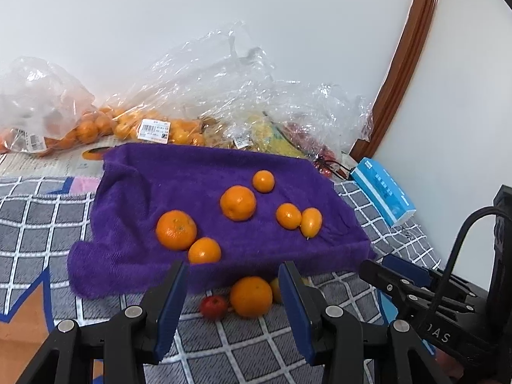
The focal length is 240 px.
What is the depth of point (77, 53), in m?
0.29
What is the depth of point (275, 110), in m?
0.43
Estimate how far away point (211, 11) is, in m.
0.33
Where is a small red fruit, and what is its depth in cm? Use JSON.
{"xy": [213, 307], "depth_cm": 19.5}
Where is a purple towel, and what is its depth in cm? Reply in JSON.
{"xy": [168, 177], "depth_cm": 32.7}
